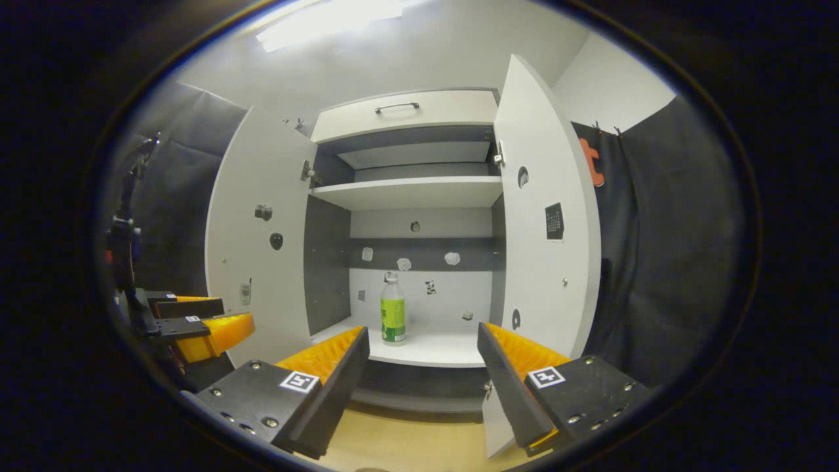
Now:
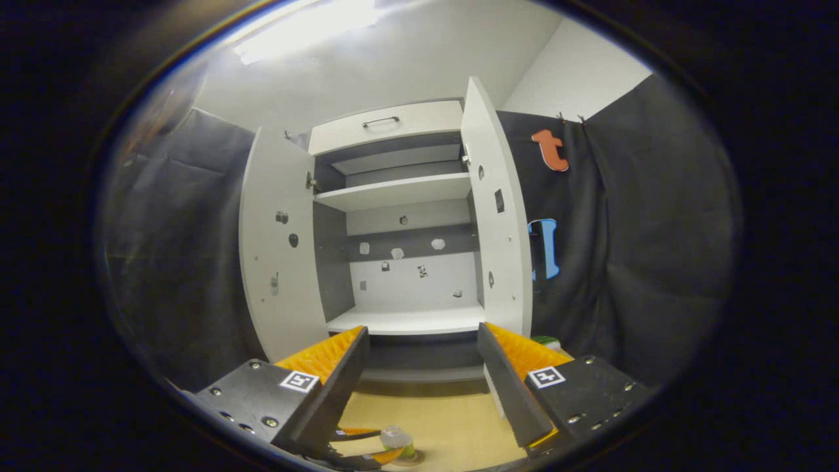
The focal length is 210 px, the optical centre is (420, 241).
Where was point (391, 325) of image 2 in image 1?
[387, 344]
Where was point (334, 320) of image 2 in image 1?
[321, 332]
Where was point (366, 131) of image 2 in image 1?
[379, 117]
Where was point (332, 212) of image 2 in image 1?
[334, 209]
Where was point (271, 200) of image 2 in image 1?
[254, 189]
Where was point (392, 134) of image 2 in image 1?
[409, 123]
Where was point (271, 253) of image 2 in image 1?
[244, 255]
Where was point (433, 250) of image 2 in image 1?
[446, 265]
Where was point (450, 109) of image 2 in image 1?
[481, 100]
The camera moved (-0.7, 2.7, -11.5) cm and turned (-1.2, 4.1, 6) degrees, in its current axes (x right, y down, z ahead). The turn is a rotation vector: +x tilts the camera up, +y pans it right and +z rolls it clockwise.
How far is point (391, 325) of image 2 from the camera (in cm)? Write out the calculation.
Same point in image 1: (387, 344)
Lens distortion: too large to triangulate
Depth ≈ 60.1 cm
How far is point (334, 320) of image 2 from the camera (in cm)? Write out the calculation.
Same point in image 1: (321, 332)
Lens distortion: too large to triangulate
Depth ≈ 61.9 cm
